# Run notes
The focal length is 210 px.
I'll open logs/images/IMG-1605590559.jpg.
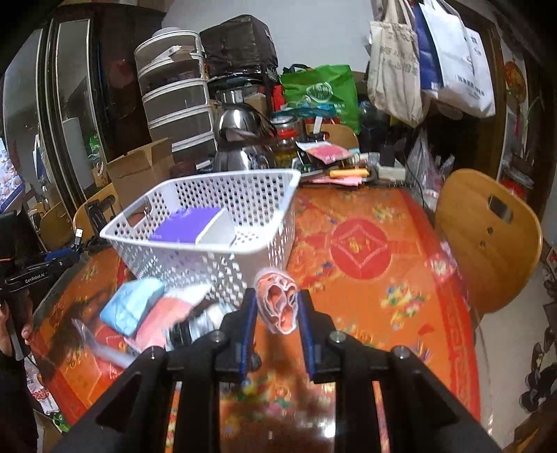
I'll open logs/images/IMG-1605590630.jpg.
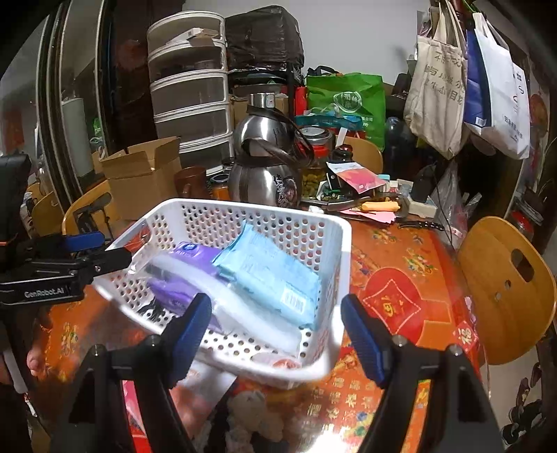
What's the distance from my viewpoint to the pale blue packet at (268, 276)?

24.3 cm

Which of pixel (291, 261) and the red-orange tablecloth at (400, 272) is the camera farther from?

the red-orange tablecloth at (400, 272)

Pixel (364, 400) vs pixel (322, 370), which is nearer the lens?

pixel (322, 370)

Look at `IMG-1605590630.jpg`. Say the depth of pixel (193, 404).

13.7 cm

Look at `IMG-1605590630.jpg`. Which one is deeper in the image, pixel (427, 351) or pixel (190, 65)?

pixel (190, 65)

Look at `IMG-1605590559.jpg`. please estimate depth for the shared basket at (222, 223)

34.2 cm

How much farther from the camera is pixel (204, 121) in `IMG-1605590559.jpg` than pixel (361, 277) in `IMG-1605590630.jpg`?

25.8 cm

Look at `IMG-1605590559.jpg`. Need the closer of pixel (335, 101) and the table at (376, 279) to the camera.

the table at (376, 279)

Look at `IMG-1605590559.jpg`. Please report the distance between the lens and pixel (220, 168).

47.3 cm

